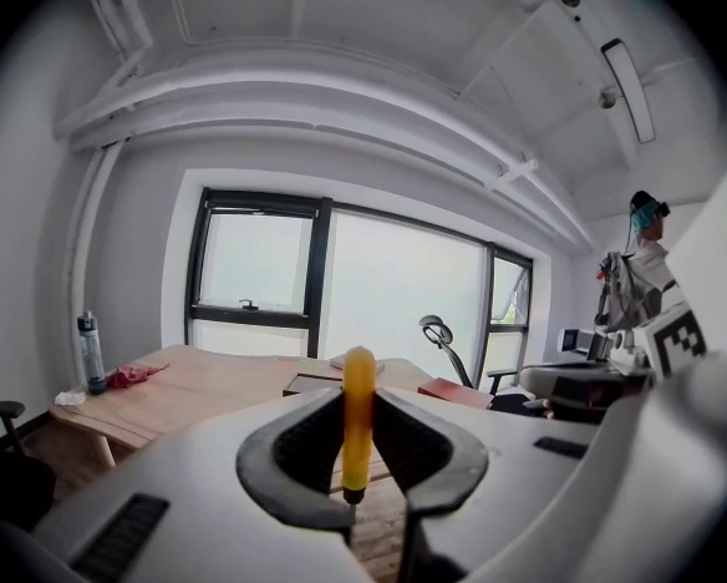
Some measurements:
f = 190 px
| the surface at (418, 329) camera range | 1.62m |
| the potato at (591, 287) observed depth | potato not visible |
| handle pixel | (359, 414) |
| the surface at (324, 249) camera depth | 1.28m |
